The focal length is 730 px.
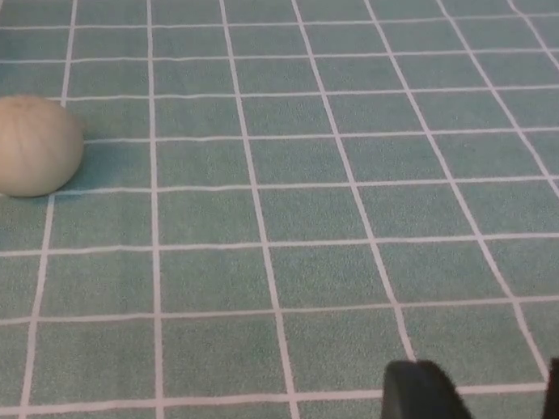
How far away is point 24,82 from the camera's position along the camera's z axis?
1.349 ft

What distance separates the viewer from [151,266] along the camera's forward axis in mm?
309

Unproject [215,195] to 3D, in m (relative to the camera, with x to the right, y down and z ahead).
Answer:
(-0.030, -0.007, 0.349)

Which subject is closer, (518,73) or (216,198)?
(216,198)

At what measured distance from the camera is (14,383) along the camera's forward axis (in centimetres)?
25.8

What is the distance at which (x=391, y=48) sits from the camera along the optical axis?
47.3 cm

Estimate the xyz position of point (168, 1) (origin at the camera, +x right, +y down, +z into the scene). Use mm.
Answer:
(-76, -143, 504)

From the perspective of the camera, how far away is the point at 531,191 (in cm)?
37.1

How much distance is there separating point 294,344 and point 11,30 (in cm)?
29.8

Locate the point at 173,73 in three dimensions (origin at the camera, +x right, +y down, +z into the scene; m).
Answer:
(-0.062, -0.080, 0.432)

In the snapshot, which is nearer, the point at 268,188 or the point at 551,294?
the point at 551,294

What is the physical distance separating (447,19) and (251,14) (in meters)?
0.131

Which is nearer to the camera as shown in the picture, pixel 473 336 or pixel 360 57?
pixel 473 336

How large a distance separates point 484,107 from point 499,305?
15.3cm

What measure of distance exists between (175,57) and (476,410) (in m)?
0.277

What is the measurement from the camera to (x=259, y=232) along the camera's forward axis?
0.331m

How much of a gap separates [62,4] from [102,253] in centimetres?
24.6

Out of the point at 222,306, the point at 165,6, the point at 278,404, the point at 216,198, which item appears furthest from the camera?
the point at 165,6

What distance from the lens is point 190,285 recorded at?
30.3 centimetres

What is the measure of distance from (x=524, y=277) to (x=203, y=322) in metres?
0.139

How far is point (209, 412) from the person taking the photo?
0.256 metres

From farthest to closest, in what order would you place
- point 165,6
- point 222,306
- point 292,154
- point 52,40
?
point 165,6 → point 52,40 → point 292,154 → point 222,306

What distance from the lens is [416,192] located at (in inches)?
14.27
